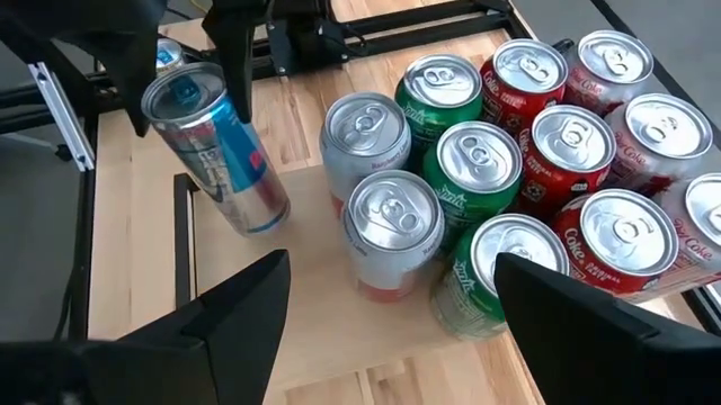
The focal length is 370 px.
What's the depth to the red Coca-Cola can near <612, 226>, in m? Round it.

0.21 meters.

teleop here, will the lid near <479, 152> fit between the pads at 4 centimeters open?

No.

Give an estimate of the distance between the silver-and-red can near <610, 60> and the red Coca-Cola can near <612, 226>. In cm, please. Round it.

14 centimeters.

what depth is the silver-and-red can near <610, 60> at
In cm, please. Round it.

27 centimeters.

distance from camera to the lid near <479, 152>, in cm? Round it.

23 centimeters.

